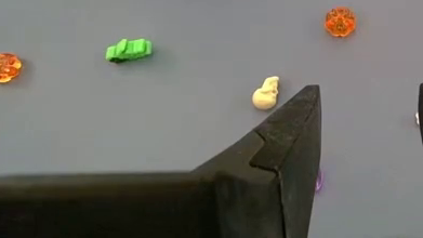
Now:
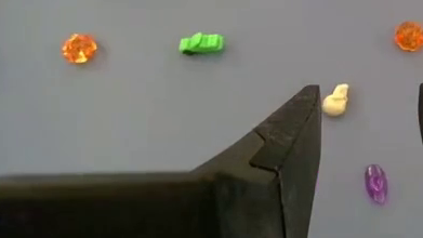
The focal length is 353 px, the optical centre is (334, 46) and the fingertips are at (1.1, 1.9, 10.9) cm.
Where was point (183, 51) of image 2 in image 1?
[110, 59]
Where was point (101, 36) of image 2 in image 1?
[24, 53]
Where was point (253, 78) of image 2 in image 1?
[183, 80]
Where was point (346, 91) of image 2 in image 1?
[276, 83]
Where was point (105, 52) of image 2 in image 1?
[30, 69]
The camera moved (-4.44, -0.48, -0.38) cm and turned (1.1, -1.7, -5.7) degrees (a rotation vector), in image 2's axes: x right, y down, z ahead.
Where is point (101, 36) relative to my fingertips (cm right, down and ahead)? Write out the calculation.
Match in image 1: (24, 53)
Lens distortion: small
Corrected for the turn = (24, 53) rotated by (-1.1, 1.7, 5.7) degrees = (43, 30)
Disparity in x = 43 - 101 = -58 px
Pixels from centre = 43 - 334 = -291 px
Depth = (focal length · move right - pixels from centre · move ahead) / disparity = (353 · (-4.44) - (-291) · (-0.38)) / (-58) = (-1567.32 - 110.58) / (-58) = -1677.9 / (-58) = 28.9 cm
Right of the camera ≈ -19.3 cm
Down from the camera ≈ -0.8 cm
Offset = (right, down, depth) - fingertips = (-19.3, -0.8, 28.9) - (1.1, 1.9, 10.9) = (-20.4, -2.7, 18.0) cm
Between the fingers? no
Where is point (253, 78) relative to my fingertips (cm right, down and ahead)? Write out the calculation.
Match in image 1: (183, 80)
Lens distortion: small
Corrected for the turn = (183, 80) rotated by (-1.1, 1.7, 5.7) degrees = (192, 72)
Disparity in x = 192 - 253 = -61 px
Pixels from centre = 192 - 334 = -142 px
Depth = (focal length · move right - pixels from centre · move ahead) / disparity = (353 · (-4.44) - (-142) · (-0.38)) / (-61) = (-1567.32 - 53.96) / (-61) = -1621.28 / (-61) = 26.6 cm
Right of the camera = (x - centre x) · depth / focal length = (253 - 334) · 26.6 / 353 = -6.1 cm
Down from the camera = (y - centre y) · depth / focal length = (78 - 46) · 26.6 / 353 = 2.4 cm
Offset = (right, down, depth) - fingertips = (-6.1, 2.4, 26.6) - (1.1, 1.9, 10.9) = (-7.2, 0.5, 15.7) cm
Between the fingers? no
